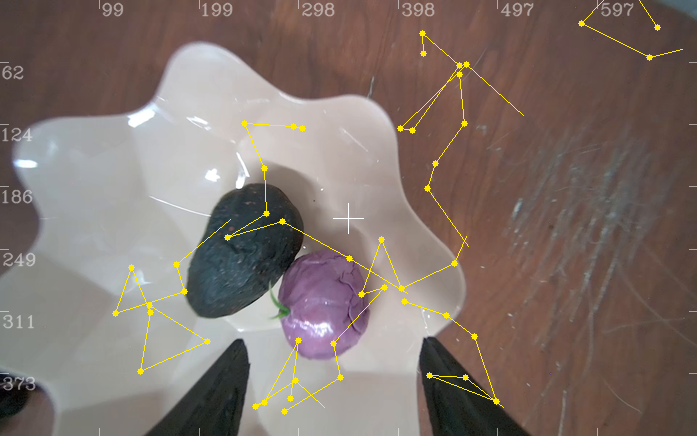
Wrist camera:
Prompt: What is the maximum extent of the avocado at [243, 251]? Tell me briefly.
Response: close to 8.3 centimeters

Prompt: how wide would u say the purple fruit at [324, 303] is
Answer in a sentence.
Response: It's about 4.6 centimeters across.

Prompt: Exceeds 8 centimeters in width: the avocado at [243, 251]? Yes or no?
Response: no

